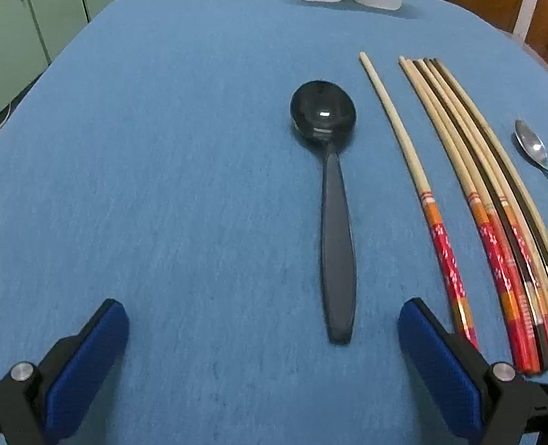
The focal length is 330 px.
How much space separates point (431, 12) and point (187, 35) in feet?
1.111

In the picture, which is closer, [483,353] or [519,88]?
[483,353]

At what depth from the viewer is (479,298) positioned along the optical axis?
0.408 ft

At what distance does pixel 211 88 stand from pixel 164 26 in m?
0.157

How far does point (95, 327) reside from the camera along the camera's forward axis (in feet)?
0.301

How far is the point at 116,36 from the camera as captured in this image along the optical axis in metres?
0.287

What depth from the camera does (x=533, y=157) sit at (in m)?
0.170

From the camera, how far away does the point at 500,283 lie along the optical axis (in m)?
0.123

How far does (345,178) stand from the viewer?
164 mm

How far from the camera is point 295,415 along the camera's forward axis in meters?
0.100

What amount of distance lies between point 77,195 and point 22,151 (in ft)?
0.266

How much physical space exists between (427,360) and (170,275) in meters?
0.102

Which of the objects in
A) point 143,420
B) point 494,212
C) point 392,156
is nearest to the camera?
point 143,420

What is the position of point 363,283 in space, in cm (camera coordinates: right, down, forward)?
(3.7, 2.5, 13.0)

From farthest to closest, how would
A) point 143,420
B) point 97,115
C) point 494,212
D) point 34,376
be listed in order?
1. point 97,115
2. point 494,212
3. point 143,420
4. point 34,376

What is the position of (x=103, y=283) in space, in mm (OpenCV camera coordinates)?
(-72, 27, 127)

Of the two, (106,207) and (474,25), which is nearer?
(106,207)

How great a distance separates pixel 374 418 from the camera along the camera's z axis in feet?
0.322

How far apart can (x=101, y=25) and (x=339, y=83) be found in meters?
0.316

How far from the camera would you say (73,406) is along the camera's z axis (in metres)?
0.069

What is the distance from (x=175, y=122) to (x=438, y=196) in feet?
0.516

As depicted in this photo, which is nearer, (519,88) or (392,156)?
(392,156)

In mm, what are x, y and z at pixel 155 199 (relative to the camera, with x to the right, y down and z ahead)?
(-58, -11, 154)
